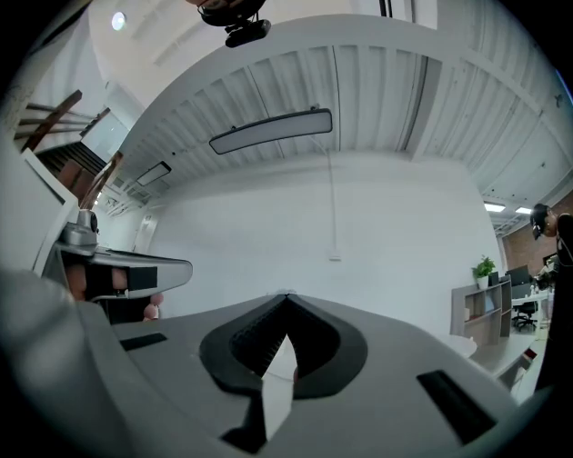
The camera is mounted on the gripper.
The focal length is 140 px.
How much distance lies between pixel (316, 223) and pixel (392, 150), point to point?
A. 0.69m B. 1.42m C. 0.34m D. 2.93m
B
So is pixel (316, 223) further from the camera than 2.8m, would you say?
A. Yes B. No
B
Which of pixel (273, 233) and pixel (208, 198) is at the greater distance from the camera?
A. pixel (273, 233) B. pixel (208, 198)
B
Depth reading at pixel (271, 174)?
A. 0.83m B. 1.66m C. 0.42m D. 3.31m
B
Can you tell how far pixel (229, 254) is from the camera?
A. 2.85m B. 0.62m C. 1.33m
C
